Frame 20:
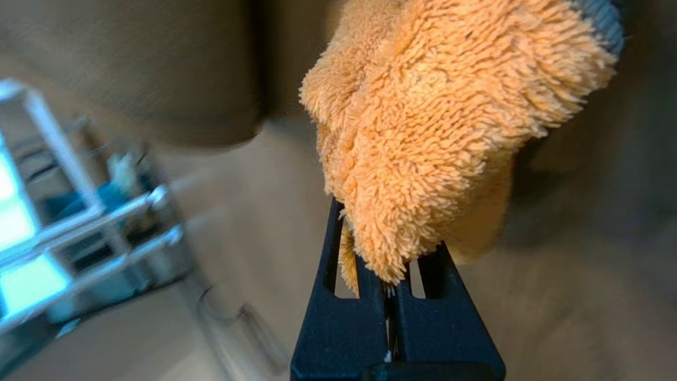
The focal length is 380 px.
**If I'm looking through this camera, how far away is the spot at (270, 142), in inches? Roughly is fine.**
14 inches

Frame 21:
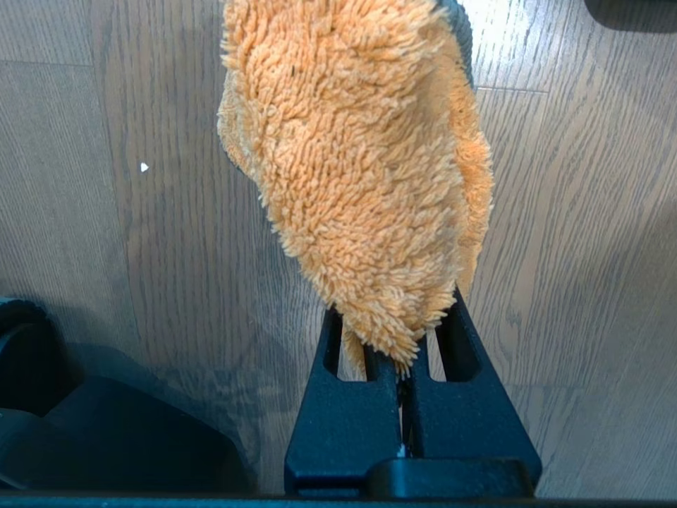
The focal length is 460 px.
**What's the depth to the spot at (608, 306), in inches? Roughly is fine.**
18 inches

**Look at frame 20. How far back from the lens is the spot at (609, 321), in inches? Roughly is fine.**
7 inches

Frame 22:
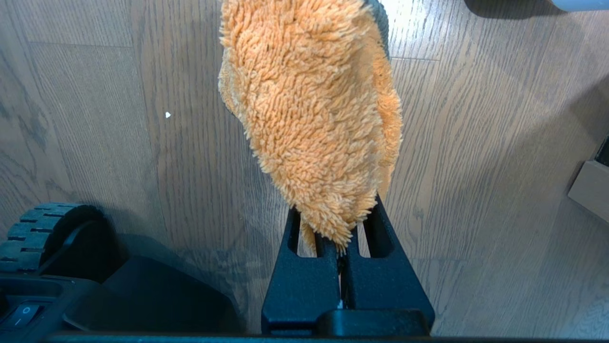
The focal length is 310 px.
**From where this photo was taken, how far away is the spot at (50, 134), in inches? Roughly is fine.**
16 inches

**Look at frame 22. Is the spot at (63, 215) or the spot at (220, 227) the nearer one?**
The spot at (63, 215)

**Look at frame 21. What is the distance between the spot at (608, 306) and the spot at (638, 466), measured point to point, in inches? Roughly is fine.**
9 inches

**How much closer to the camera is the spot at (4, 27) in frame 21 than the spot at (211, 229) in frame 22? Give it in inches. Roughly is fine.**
5 inches

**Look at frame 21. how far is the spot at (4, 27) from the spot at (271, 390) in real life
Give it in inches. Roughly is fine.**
16 inches

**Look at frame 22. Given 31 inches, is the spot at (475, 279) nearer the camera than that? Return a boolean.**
True

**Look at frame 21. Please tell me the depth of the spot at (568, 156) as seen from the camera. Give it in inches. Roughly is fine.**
15 inches

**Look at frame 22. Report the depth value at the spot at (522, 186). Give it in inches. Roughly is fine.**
17 inches

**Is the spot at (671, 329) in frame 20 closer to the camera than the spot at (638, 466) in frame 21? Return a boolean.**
True

